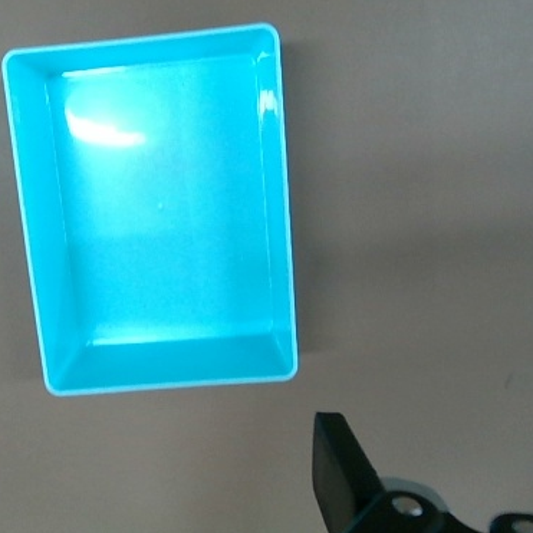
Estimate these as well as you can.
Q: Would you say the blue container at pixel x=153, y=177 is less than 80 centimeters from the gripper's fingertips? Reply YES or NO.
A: YES.
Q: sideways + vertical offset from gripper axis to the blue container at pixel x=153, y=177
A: Left by 2.3 centimeters; up by 8.5 centimeters.
